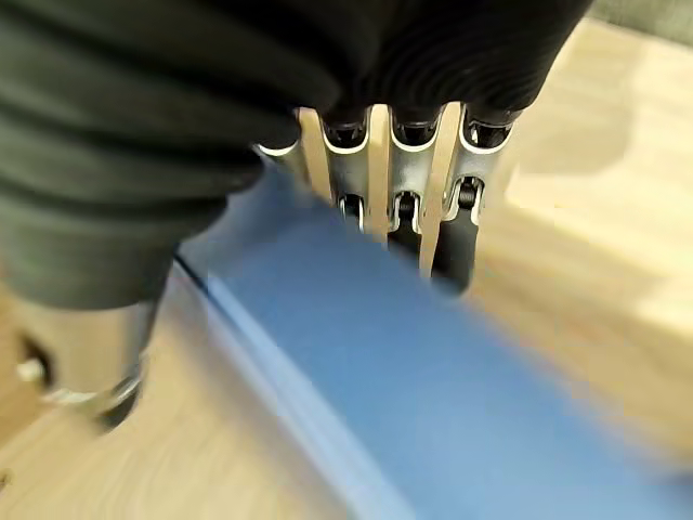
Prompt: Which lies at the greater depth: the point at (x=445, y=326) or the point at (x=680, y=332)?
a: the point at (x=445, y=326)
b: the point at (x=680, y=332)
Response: b

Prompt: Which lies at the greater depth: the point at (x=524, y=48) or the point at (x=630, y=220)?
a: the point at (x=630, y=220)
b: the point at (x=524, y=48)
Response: a

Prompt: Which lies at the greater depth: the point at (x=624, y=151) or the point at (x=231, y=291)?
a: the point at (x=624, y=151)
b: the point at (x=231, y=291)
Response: a

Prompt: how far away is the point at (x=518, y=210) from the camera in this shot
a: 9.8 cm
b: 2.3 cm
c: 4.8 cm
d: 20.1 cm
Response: d

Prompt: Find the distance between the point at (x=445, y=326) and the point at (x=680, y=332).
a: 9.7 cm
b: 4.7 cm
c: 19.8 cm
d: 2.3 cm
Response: c

